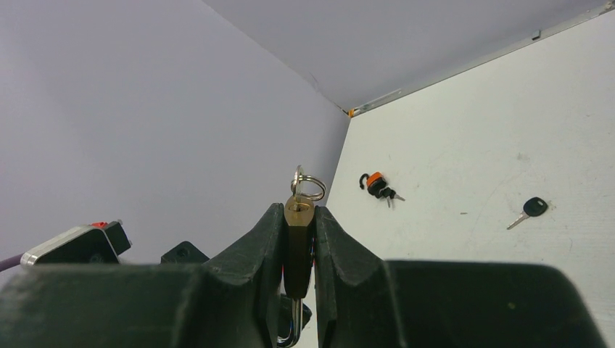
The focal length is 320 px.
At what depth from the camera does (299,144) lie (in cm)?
90.5

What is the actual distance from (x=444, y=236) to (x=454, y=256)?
4.1 cm

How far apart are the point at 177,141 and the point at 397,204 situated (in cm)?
49.9

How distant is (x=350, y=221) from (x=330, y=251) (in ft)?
2.23

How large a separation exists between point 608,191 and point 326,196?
59.5 centimetres

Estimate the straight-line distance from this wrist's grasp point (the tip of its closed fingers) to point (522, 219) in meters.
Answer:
0.45

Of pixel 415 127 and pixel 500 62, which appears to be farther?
pixel 415 127

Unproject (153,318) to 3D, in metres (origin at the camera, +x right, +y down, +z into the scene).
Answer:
(-0.015, 0.014, 0.030)

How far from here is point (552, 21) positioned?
59.2 cm

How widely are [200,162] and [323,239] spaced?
26.27 inches

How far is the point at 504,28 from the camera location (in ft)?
2.08

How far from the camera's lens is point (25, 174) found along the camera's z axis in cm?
53.1

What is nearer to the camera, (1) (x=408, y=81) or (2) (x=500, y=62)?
(2) (x=500, y=62)

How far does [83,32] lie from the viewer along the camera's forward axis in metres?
0.62

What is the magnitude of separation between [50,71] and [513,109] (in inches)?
33.51

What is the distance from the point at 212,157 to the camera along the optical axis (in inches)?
29.12

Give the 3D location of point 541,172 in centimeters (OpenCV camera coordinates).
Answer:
(35.9, -0.2, 47.4)

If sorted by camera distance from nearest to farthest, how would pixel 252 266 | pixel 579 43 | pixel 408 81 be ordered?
pixel 252 266 → pixel 579 43 → pixel 408 81

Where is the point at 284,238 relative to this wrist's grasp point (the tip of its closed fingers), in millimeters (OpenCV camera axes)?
(-5, 6, -31)

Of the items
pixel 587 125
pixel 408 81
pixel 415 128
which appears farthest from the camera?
pixel 408 81

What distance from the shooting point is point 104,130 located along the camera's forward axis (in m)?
0.61

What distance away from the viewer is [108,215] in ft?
1.95

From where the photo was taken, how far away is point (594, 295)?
362 mm

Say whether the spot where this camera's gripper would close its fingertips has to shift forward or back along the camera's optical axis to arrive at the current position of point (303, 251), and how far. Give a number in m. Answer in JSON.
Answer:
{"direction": "back", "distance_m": 0.030}

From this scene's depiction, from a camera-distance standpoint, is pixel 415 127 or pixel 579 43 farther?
pixel 415 127

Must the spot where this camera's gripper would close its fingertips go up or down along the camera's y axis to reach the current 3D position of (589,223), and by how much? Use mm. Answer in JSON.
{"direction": "down", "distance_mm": 46}

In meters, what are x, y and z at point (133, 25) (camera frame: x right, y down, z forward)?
(-0.373, -0.321, 0.677)
